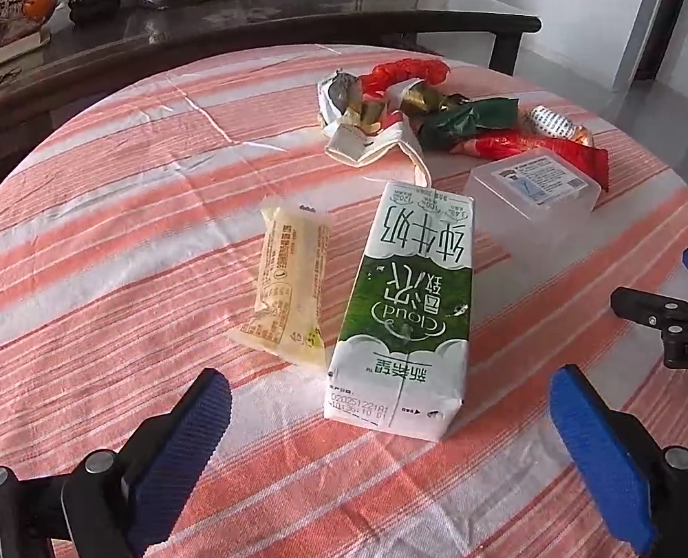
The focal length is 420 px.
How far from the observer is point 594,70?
6.534 ft

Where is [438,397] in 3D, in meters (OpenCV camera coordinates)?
(0.031, 0.039, 0.133)

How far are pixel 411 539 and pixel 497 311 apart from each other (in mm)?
124

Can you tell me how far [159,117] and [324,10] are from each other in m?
0.35

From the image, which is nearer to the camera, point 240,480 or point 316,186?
point 240,480

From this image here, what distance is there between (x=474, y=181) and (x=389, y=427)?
0.520ft

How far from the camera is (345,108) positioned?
30.2 cm

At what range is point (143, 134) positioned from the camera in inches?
12.48

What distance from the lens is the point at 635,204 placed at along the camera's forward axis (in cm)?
29.6

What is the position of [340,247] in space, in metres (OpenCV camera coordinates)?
(-0.002, -0.017, 0.235)

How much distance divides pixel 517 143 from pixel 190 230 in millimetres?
241

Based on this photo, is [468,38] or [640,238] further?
[468,38]

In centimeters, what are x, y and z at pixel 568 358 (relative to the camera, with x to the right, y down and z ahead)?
(11.2, 4.2, 18.9)

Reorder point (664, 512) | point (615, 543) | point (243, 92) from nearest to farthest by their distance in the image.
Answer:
point (664, 512), point (615, 543), point (243, 92)

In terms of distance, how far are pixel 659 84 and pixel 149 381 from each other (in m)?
3.86

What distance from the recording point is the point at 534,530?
13.1 cm

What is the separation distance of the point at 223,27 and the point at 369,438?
513 mm

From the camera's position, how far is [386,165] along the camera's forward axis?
0.977ft

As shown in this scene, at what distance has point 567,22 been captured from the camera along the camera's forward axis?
6.466 feet

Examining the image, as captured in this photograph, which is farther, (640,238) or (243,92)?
(243,92)

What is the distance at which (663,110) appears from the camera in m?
2.00

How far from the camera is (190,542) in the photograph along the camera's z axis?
0.409ft

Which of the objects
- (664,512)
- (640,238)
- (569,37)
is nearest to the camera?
(664,512)
